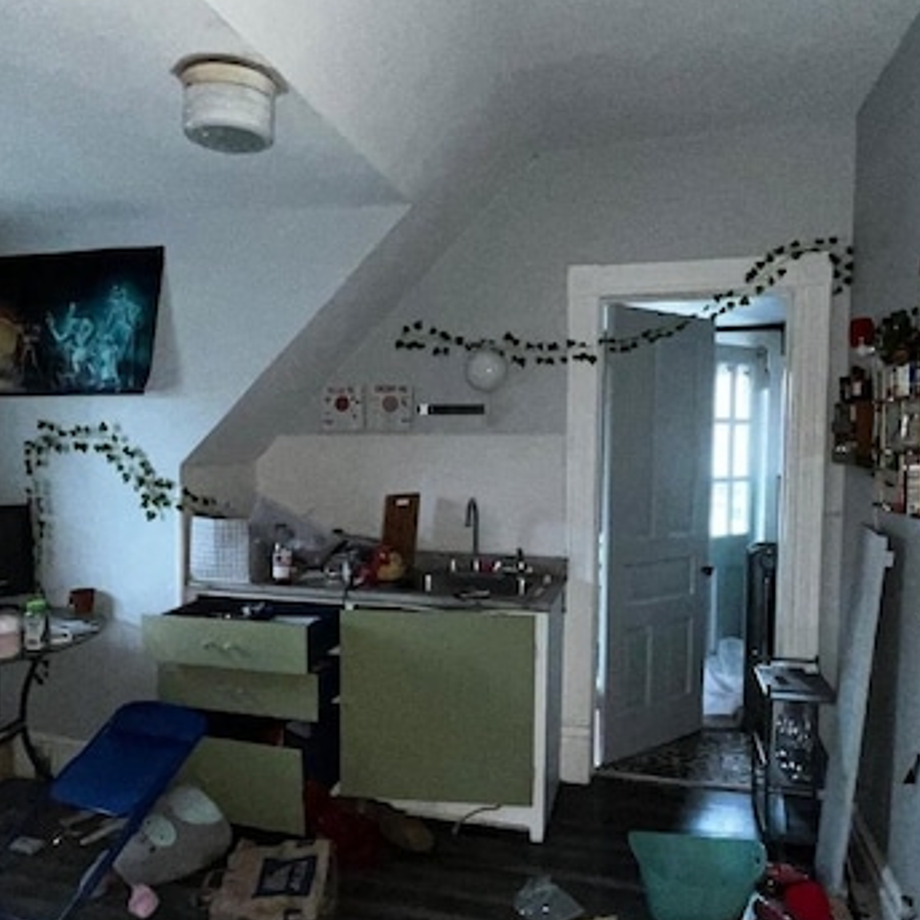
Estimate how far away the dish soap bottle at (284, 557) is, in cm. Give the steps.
Endpoints: (283, 524), (283, 583)
True size ≈ 21.8 cm
Apparent size = 583 - 524 = 59 px
Focal length ≈ 720 px
Depth = focal length × true size / apparent size = 720 × 21.8 / 59 = 266.0 cm
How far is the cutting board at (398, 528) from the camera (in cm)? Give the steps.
Endpoints: (412, 492), (407, 565)
True size ≈ 28.9 cm
Apparent size = √((412 - 407)² + (565 - 492)²) = 73 px
Depth = focal length × true size / apparent size = 720 × 28.9 / 73 = 285.0 cm
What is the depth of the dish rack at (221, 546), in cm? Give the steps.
Endpoints: (221, 517), (221, 585)
True size ≈ 24.8 cm
Apparent size = 585 - 517 = 68 px
Depth = focal length × true size / apparent size = 720 × 24.8 / 68 = 262.6 cm
